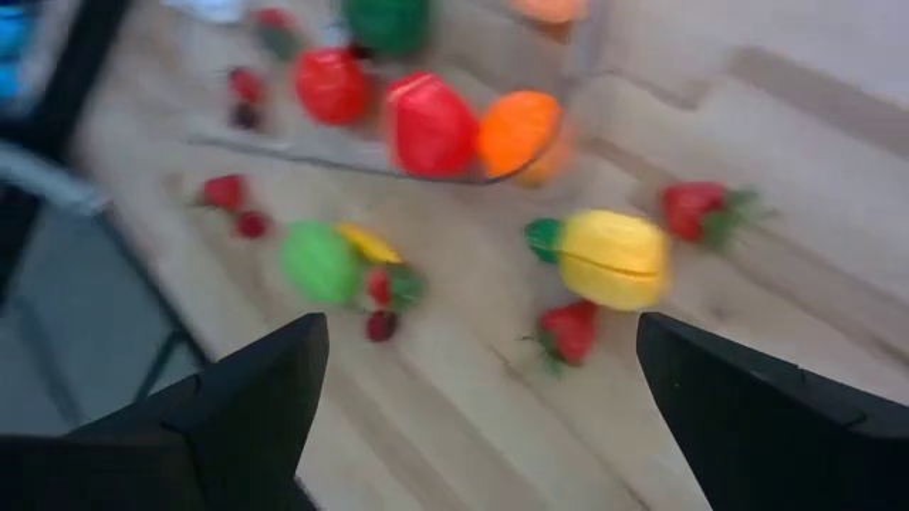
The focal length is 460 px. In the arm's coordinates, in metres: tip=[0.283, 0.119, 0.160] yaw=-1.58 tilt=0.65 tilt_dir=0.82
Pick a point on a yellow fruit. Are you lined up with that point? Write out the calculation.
Yellow fruit: at (614, 246)
Where the gripper would land if it went straight down: (610, 306)
Offset right in the picture ≈ 0.004 m
Offset up in the picture ≈ 0.029 m
Picture right, in the arm's axes = (cos(yaw), sin(yaw)) = (cos(-1.58), sin(-1.58)) = (-0.009, -1.000)
Picture up, in the arm's axes = (-sin(yaw), cos(yaw)) = (1.000, -0.009)
Move = offset right × picture right + offset up × picture up = 0.004 × (-0.009, -1.000) + 0.029 × (1.000, -0.009) = (0.029, -0.004) m
Goal = tip + move = (0.283, 0.119) + (0.029, -0.004) = (0.312, 0.115) m
Distance to move = √(0.029² + (-0.004)²) = 0.029 m
Lined up (within 0.02 m)? 0.029 ≥ 0.02, so no
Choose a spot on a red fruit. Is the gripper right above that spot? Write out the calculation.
Red fruit: at (330, 78)
Where the gripper would land if it went straight down: (610, 306)
Offset right in the picture ≈ -0.176 m
Offset up in the picture ≈ 0.148 m
Picture right, in the arm's axes = (cos(yaw), sin(yaw)) = (cos(-1.58), sin(-1.58)) = (-0.009, -1.000)
Picture up, in the arm's axes = (-sin(yaw), cos(yaw)) = (1.000, -0.009)
Move = offset right × picture right + offset up × picture up = -0.176 × (-0.009, -1.000) + 0.148 × (1.000, -0.009) = (0.150, 0.175) m
Goal = tip + move = (0.283, 0.119) + (0.150, 0.175) = (0.433, 0.294) m
Distance to move = √(0.150² + 0.175²) = 0.230 m
Lined up (within 0.02 m)? 0.230 ≥ 0.02, so no
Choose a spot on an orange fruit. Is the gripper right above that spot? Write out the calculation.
Orange fruit: at (519, 125)
Where the gripper would land if it went straight down: (610, 306)
Offset right in the picture ≈ -0.045 m
Offset up in the picture ≈ 0.097 m
Picture right, in the arm's axes = (cos(yaw), sin(yaw)) = (cos(-1.58), sin(-1.58)) = (-0.009, -1.000)
Picture up, in the arm's axes = (-sin(yaw), cos(yaw)) = (1.000, -0.009)
Move = offset right × picture right + offset up × picture up = -0.045 × (-0.009, -1.000) + 0.097 × (1.000, -0.009) = (0.097, 0.044) m
Goal = tip + move = (0.283, 0.119) + (0.097, 0.044) = (0.380, 0.163) m
Distance to move = √(0.097² + 0.044²) = 0.107 m
Lined up (within 0.02 m)? 0.107 ≥ 0.02, so no
